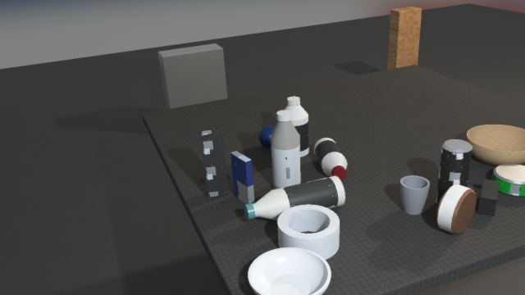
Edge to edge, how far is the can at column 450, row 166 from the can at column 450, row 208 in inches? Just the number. 0.4
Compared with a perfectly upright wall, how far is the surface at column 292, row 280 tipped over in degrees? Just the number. 90
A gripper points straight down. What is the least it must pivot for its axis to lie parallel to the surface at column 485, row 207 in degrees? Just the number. 0
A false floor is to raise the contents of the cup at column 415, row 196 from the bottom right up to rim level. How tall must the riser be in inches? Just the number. 2.2
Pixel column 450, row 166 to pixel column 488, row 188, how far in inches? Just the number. 4.2
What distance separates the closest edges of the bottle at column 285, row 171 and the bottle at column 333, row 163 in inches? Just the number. 2.2
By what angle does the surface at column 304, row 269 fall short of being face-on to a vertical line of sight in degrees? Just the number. 34
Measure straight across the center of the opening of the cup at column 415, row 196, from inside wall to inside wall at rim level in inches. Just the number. 1.8
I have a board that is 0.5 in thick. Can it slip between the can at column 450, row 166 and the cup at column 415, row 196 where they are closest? Yes
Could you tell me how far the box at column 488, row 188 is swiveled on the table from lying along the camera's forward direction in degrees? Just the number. 27
